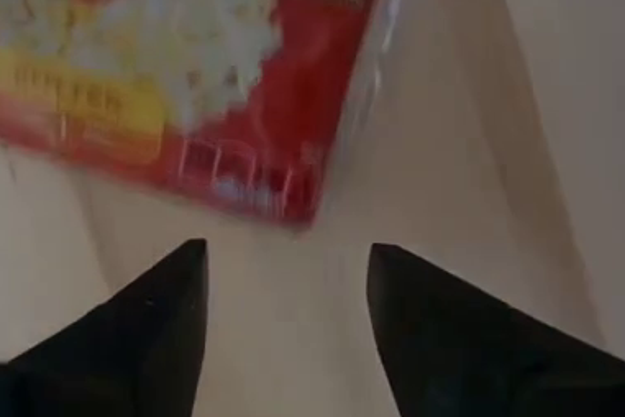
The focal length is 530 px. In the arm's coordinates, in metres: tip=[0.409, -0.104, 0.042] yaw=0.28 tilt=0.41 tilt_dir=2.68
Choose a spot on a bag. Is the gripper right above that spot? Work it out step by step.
Bag: pixel (136, 23)
Spot straight below the gripper: (337, 226)
Error right in the image ≈ -0.053 m
Error up in the image ≈ 0.060 m
Image right, in the arm's axes = (cos(yaw), sin(yaw)) = (cos(0.28), sin(0.28)) = (0.961, 0.276)
Image up, in the arm's axes = (-sin(yaw), cos(yaw)) = (-0.276, 0.961)
Move = error right * image right + error up * image up = -0.053 * (0.961, 0.276) + 0.060 * (-0.276, 0.961) = (-0.067, 0.043) m
Goal = tip + move = (0.409, -0.104) + (-0.067, 0.043) = (0.342, -0.061) m
Distance to move = sqrt((-0.067)^2 + 0.043^2) = 0.080 m
Lined up (within 0.02 m)? 0.080 >= 0.02, so no
